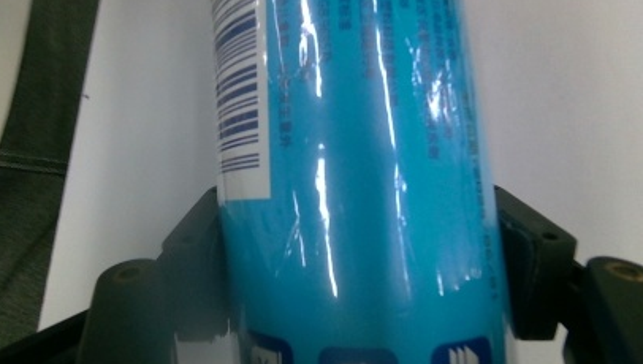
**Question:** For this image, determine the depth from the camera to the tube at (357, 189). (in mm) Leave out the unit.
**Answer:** 62

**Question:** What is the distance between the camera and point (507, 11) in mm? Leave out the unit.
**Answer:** 215

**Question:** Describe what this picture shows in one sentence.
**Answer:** A shiny blue cylindrical package with a barcode and printed text is held between two black gripper fingers above a plain white surface.

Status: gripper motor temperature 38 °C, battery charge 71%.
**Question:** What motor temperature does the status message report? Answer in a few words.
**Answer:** 38 °C

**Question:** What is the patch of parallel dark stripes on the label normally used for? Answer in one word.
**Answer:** Scanning

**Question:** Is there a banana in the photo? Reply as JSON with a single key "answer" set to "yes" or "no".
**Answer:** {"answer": "no"}

